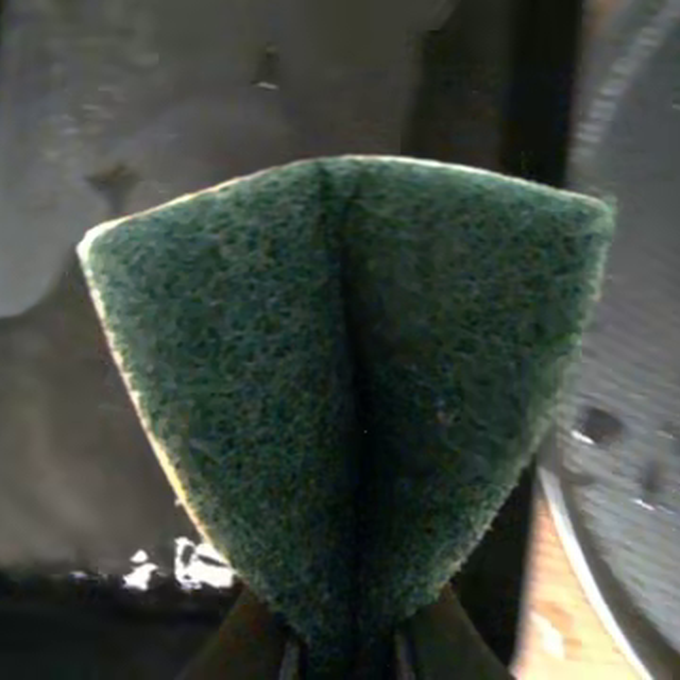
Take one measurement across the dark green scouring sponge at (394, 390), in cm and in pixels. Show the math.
True span ~ 5.0 cm
Edges: (166, 470), (580, 327)
Apparent span = sqrt((580 - 166)**2 + (470 - 327)**2) = 438 px
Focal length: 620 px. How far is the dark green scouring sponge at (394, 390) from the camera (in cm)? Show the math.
Distance from the camera = focal length * true span / apparent span = 620 * 5.0 / 438 = 7.1 cm
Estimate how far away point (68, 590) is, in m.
0.20
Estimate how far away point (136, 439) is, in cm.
20.1
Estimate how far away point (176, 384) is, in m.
0.07
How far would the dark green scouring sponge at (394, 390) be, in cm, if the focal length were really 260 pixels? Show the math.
Distance from the camera = focal length * true span / apparent span = 260 * 5.0 / 438 = 3.0 cm
